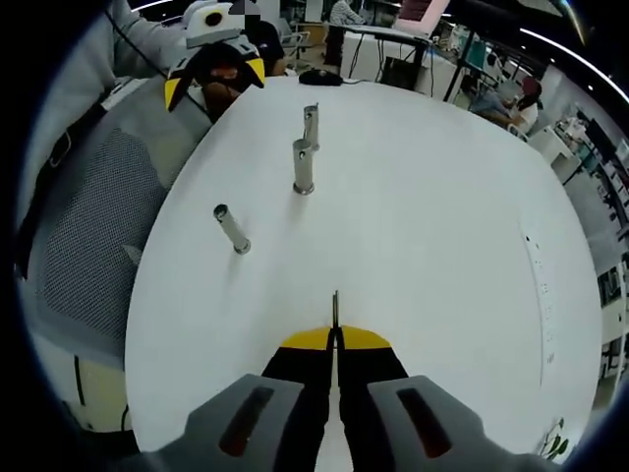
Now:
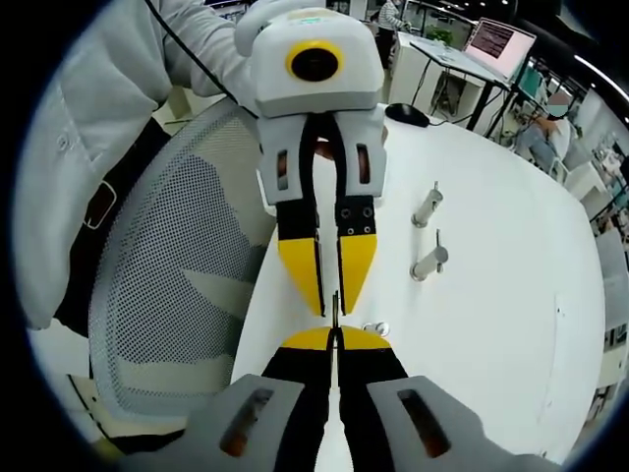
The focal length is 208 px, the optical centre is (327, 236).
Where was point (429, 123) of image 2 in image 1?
[344, 82]
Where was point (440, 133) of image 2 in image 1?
[358, 89]
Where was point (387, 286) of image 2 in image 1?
[272, 201]
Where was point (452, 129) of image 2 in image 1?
[373, 87]
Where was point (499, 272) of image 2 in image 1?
[426, 188]
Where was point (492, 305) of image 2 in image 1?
[421, 219]
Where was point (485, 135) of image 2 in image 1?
hidden
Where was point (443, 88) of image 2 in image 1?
[394, 75]
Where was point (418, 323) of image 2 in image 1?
[308, 234]
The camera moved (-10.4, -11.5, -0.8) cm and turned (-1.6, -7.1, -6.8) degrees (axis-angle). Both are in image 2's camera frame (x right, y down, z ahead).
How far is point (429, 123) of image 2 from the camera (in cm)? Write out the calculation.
Same point in image 1: (344, 82)
Lens distortion: too large to triangulate
Estimated depth ≈ 40.8 cm
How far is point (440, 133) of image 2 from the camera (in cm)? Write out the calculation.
Same point in image 1: (358, 89)
Lens distortion: too large to triangulate
Estimated depth ≈ 40.4 cm
